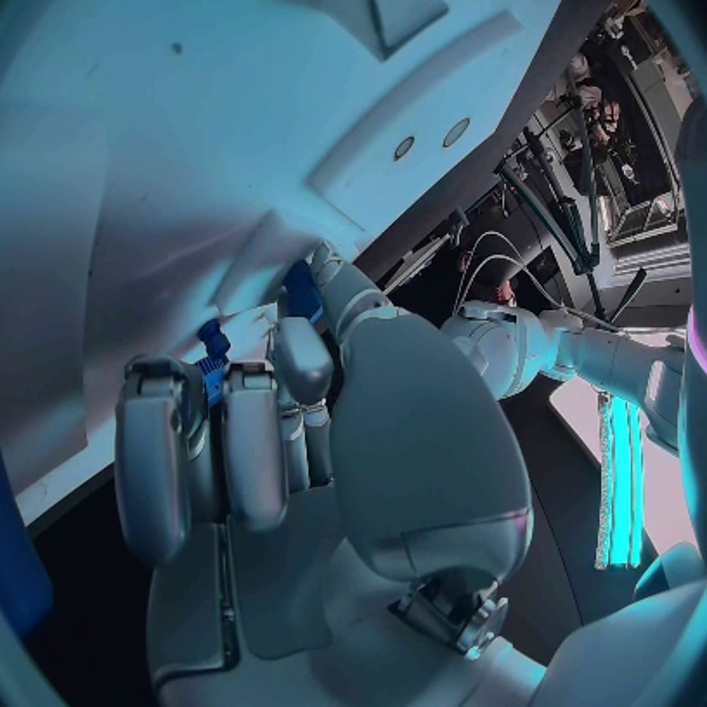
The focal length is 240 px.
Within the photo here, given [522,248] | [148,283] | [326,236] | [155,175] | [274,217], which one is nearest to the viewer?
[155,175]

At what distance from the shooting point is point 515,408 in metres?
2.241

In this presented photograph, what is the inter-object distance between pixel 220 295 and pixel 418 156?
0.120 meters

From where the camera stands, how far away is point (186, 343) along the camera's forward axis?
0.359 ft

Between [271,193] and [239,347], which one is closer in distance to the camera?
[271,193]

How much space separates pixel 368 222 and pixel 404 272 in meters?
1.410

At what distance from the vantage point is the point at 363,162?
0.083 meters

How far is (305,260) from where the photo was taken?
0.127 metres

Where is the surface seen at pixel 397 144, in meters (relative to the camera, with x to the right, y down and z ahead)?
(0.020, -0.074, 0.087)

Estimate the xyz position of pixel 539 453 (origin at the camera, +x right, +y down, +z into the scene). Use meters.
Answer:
(1.606, 0.690, 1.583)

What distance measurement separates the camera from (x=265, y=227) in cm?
8.5

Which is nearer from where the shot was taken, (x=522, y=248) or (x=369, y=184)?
(x=369, y=184)

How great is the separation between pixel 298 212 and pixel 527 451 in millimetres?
2385

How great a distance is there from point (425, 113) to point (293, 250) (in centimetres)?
8.0

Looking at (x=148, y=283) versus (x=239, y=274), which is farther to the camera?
(x=239, y=274)

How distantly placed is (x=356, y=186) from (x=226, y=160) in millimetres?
62

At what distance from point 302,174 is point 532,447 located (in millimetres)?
2403

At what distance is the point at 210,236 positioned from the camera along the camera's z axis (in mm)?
67

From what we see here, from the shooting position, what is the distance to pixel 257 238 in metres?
0.086

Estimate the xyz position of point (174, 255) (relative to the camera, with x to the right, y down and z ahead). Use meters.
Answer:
(-0.057, -0.025, 0.059)

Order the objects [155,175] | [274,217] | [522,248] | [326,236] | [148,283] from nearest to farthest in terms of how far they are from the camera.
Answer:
[155,175], [148,283], [274,217], [326,236], [522,248]

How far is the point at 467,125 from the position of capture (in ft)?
0.354

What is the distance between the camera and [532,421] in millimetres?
1901
